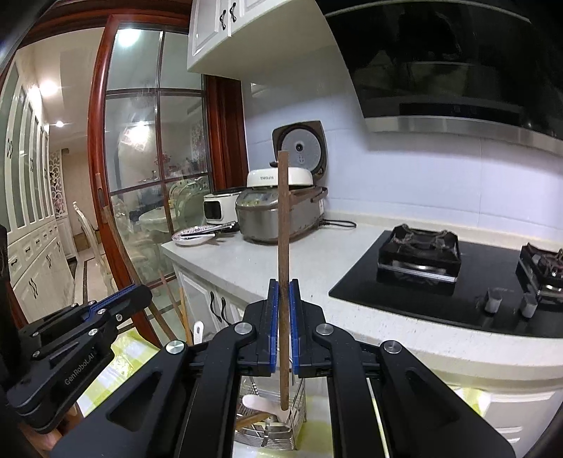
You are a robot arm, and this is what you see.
What is the Euclidean distance between the spot at [211, 86] and the spot at [213, 257]?
[A] 183.1 cm [B] 329.7 cm [C] 101.7 cm [D] 56.5 cm
C
Tell me how far into the scene the spot at [213, 257] sits, measured from the camera.
[A] 68.4 cm [B] 41.8 cm
A
What distance separates the spot at [259, 122] from the camera?
[A] 225.2 cm [B] 50.3 cm [C] 106.4 cm
C
From the viewpoint of this shot, is the spot at [211, 86] under 140 cm away?
[A] Yes [B] No
A
Which is further off, the spot at [398, 297] or the spot at [279, 99]?
[A] the spot at [279, 99] [B] the spot at [398, 297]
A
